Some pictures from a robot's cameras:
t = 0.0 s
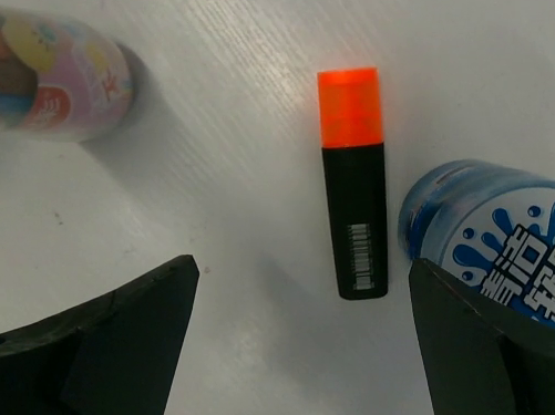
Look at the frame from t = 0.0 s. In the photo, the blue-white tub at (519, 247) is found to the right of the gripper.
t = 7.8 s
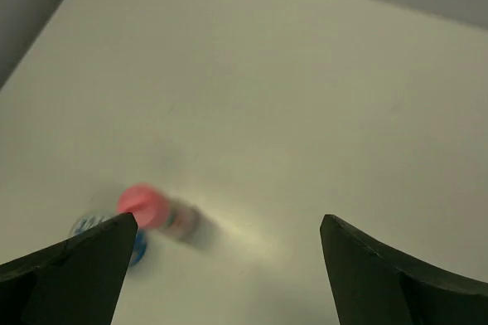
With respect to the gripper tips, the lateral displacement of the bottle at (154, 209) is 8.1 centimetres left.
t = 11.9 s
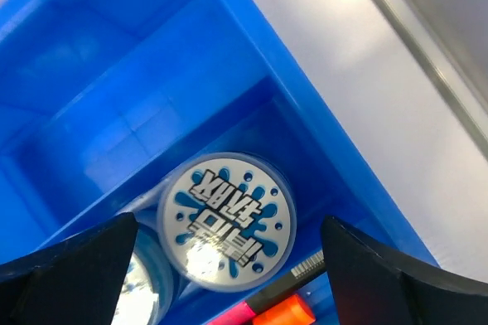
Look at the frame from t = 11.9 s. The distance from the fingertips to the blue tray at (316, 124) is 5.8 centimetres.
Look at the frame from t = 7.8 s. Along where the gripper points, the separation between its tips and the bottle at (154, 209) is 10.7 centimetres.
